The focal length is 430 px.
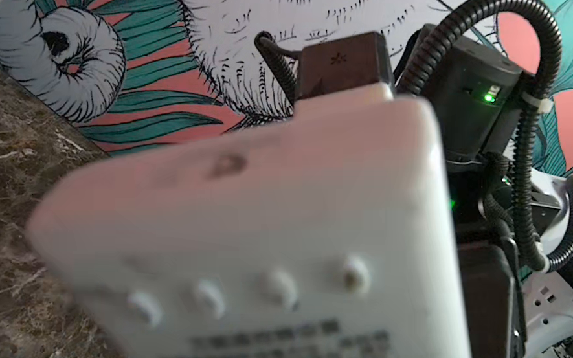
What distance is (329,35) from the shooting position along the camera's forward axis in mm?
675

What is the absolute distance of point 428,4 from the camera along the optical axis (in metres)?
0.634

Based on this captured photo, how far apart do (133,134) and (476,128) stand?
667mm

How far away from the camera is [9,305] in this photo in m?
0.447

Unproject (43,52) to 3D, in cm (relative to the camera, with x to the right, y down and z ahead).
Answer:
(-38.2, -19.4, 75.9)

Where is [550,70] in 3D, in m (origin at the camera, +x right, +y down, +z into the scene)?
(0.120, -0.046, 0.180)

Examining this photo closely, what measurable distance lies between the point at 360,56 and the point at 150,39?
0.669 metres

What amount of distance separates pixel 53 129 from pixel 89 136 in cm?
11.9

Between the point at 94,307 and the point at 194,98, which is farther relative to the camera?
the point at 194,98

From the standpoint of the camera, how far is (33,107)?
676 mm

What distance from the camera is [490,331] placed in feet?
0.453

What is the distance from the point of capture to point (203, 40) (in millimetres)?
712

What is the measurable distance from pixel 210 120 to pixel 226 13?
16.4 cm

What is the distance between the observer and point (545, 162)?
68.1cm

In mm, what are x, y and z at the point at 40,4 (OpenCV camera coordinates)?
(-379, -259, 738)

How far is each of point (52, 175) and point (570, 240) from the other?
23.05 inches

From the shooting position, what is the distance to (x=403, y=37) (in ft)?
2.146

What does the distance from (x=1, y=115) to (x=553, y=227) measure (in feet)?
2.145

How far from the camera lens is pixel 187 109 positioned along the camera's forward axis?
749 millimetres
